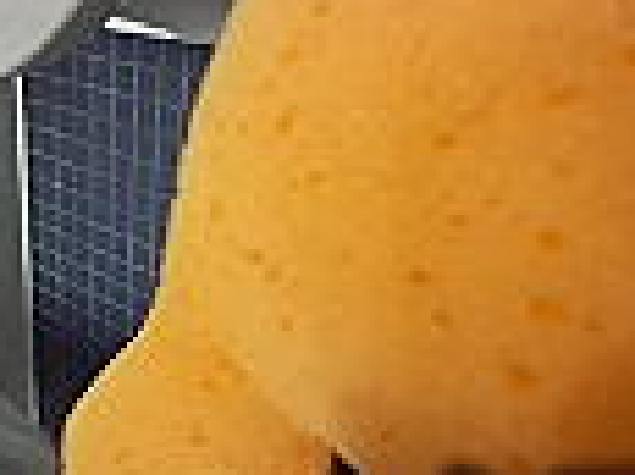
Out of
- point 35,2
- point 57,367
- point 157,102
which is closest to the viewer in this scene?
point 35,2

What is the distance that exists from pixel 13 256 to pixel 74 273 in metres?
0.166

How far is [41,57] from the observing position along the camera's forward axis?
14.04 inches

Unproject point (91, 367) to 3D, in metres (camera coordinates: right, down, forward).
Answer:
(-0.492, 0.282, 1.032)

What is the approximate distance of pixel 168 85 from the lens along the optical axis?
2.450 ft

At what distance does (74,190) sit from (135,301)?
0.792 ft

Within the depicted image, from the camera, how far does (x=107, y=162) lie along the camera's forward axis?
0.849 metres

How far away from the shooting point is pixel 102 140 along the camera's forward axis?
2.765 ft

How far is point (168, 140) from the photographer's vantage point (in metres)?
0.774

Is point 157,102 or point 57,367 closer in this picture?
point 157,102

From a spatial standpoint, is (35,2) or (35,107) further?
(35,107)

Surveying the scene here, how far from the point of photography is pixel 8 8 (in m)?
0.303

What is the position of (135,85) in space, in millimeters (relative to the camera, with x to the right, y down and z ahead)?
(-296, -246, 776)

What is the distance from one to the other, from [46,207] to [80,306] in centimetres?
21.5

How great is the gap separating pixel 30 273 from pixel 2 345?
0.589ft

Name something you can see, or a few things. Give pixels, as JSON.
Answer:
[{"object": "sponge", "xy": [477, 229]}]

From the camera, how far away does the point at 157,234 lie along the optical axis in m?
0.836

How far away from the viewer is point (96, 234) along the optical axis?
0.912 meters
